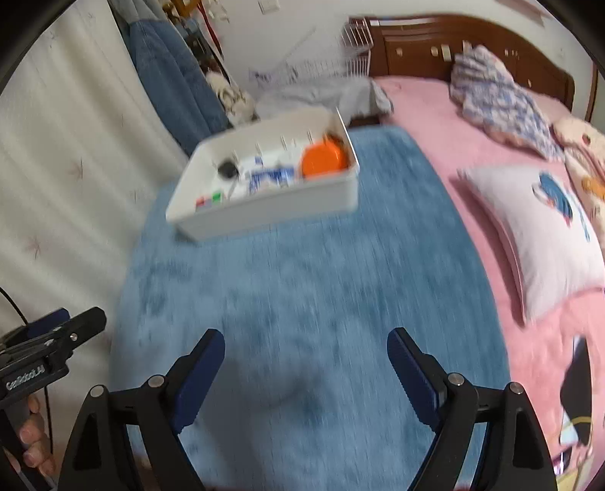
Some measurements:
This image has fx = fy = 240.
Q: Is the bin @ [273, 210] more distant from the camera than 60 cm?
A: No.
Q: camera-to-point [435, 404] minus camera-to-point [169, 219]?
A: -27.1 cm.
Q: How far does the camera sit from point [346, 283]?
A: 28.6 cm.
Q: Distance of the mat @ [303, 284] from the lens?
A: 30.0 cm.
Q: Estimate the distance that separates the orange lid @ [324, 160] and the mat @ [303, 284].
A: 19.3 cm.
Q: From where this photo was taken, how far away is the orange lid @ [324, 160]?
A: 35.1 cm.
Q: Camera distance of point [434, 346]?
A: 21.4 cm.
